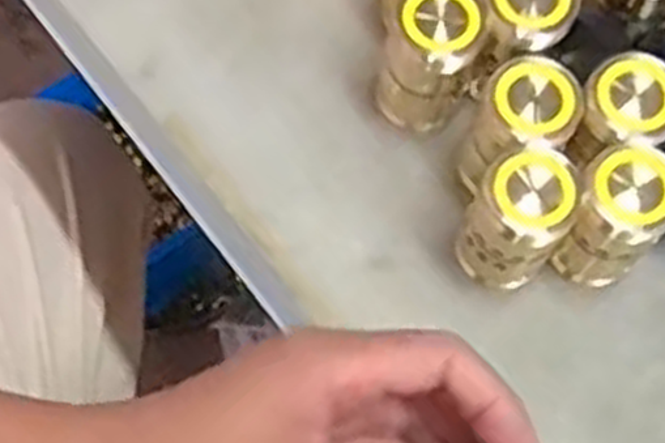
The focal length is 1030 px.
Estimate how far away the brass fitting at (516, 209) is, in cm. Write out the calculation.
Edges: (554, 150), (481, 285)
Real size ≈ 6.3 cm
Size in the image = √((554 - 481)² + (285 - 150)²) = 153 px
Distance = focal length × real size / size in the image = 1030 × 6.3 / 153 = 42.4 cm
